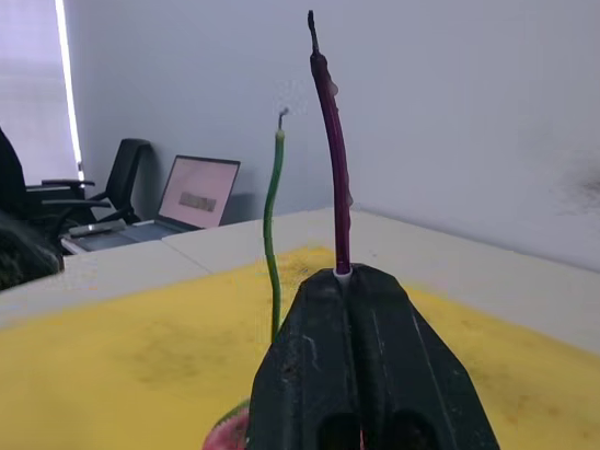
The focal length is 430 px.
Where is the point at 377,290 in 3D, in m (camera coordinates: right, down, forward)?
(0.015, 0.013, 0.082)

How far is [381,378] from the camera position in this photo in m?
0.06

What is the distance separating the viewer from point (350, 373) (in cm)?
6.2

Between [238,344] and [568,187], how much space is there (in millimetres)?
476

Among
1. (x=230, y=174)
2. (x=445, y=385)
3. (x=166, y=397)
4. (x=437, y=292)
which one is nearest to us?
(x=445, y=385)

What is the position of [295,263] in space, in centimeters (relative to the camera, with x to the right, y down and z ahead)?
(-0.6, 4.6, 51.1)

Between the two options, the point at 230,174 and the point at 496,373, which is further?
the point at 230,174

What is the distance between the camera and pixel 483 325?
0.37m

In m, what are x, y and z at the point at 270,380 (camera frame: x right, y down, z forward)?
(-0.004, 0.023, 0.064)

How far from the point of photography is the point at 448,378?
0.06 m

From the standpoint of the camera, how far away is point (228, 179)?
1.10 metres

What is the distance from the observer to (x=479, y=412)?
0.195ft

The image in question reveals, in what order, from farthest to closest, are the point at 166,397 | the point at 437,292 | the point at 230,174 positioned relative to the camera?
the point at 230,174 > the point at 437,292 > the point at 166,397

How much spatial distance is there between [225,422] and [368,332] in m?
0.11

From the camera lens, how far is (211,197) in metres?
1.13

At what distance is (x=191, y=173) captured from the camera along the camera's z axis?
122.4 centimetres

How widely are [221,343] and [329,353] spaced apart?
298 mm

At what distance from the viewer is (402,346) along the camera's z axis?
6.7 centimetres

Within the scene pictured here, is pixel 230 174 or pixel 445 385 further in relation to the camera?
pixel 230 174
